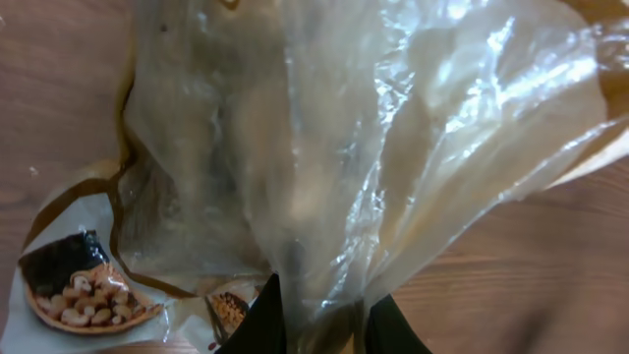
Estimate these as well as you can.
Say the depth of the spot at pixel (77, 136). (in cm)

24.4 cm

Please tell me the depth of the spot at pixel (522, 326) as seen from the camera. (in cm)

45.9 cm

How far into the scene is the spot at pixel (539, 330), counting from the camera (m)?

0.474 m

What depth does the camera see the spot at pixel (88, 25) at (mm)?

234 mm

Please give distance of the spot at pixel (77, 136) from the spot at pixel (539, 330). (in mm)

625 mm

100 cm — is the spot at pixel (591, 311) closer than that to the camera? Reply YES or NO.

YES

